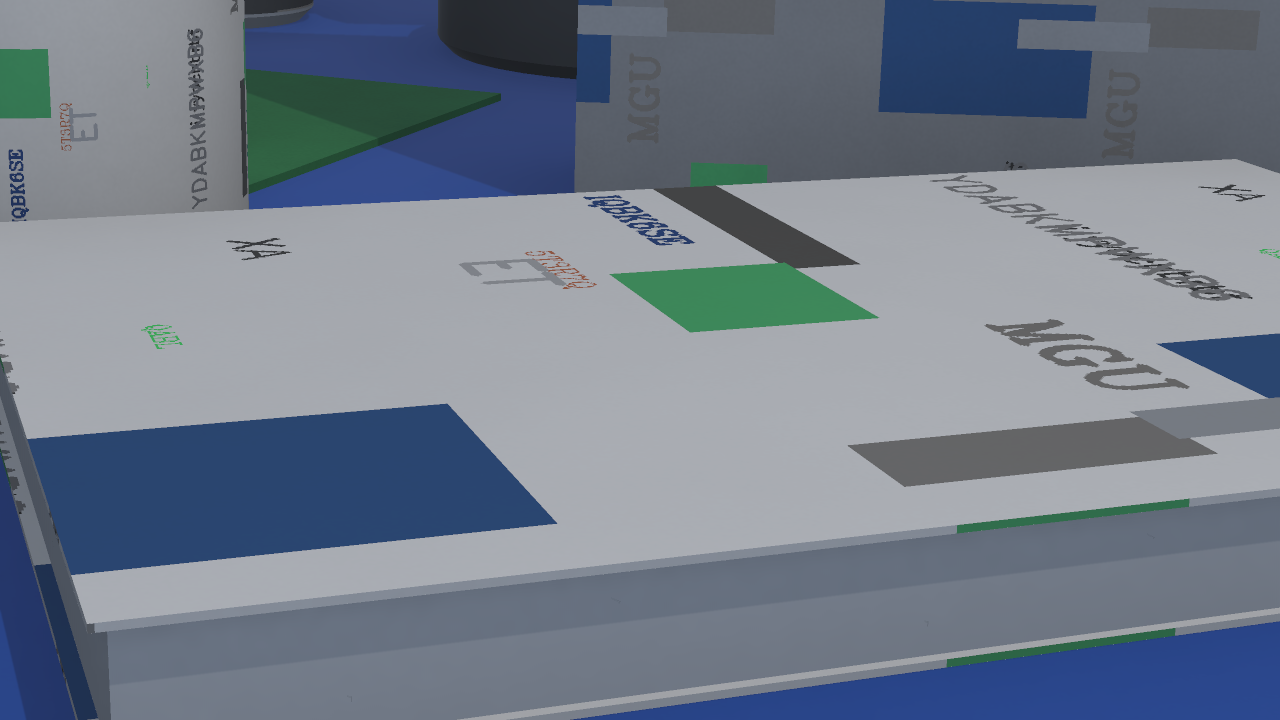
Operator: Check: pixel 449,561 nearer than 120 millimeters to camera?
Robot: nope
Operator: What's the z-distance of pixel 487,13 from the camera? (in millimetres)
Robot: 621
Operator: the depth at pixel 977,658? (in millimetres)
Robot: 244
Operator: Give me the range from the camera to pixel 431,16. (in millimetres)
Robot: 727
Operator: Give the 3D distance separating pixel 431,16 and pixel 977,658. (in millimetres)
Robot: 516
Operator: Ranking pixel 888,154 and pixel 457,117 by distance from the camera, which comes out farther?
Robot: pixel 457,117
